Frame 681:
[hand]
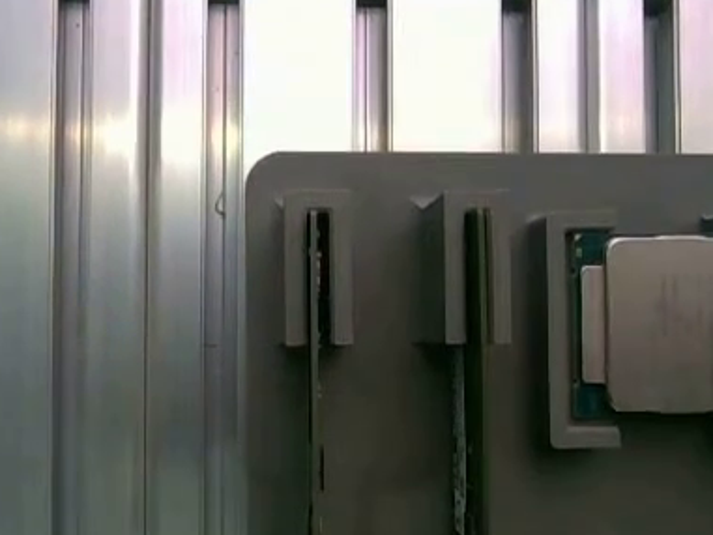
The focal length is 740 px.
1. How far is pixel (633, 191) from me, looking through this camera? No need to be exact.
20 cm
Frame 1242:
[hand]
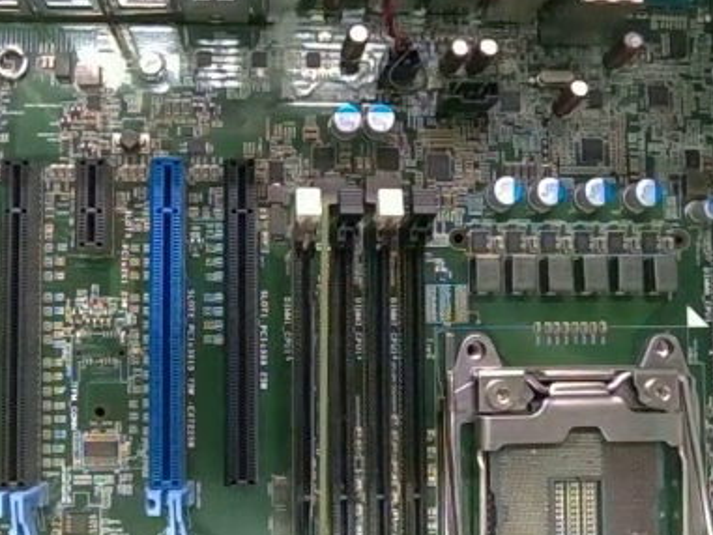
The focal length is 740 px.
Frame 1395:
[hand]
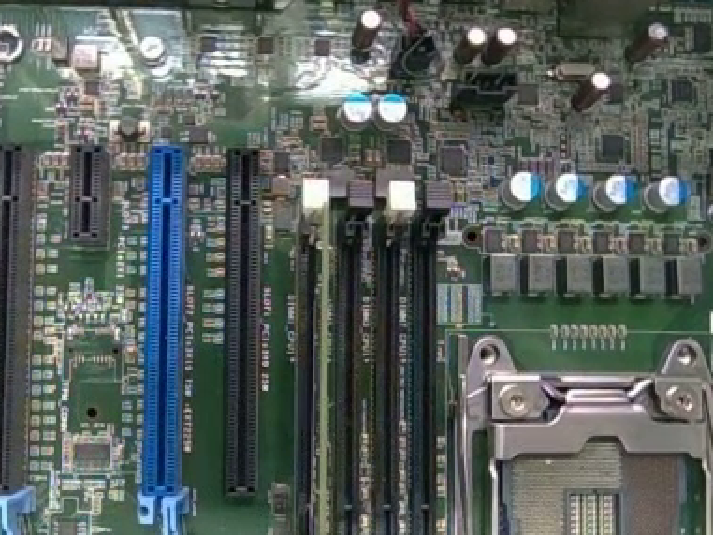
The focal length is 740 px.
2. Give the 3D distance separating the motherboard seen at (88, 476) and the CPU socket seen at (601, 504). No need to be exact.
14 cm
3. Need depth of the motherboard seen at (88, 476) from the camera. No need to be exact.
19 cm
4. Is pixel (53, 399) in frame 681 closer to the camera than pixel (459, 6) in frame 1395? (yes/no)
yes
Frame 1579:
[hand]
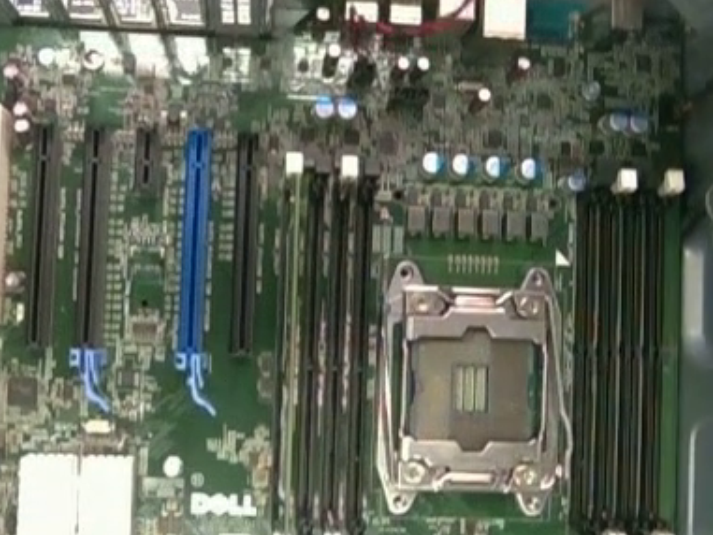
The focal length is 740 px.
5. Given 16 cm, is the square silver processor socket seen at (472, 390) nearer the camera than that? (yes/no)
no
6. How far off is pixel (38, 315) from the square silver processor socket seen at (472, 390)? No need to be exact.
18 cm
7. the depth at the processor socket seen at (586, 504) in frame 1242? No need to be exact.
21 cm
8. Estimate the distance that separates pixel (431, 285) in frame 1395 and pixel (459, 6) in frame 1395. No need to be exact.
8 cm
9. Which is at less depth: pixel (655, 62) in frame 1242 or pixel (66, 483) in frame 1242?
pixel (66, 483) in frame 1242
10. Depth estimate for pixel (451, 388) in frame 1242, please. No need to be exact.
21 cm
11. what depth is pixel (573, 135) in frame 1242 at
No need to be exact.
23 cm
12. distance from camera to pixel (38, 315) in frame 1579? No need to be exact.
28 cm
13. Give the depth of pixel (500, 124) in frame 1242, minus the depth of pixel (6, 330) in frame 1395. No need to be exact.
4 cm
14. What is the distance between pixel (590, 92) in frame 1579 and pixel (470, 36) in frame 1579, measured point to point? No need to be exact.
6 cm
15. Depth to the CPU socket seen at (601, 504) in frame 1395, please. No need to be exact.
20 cm
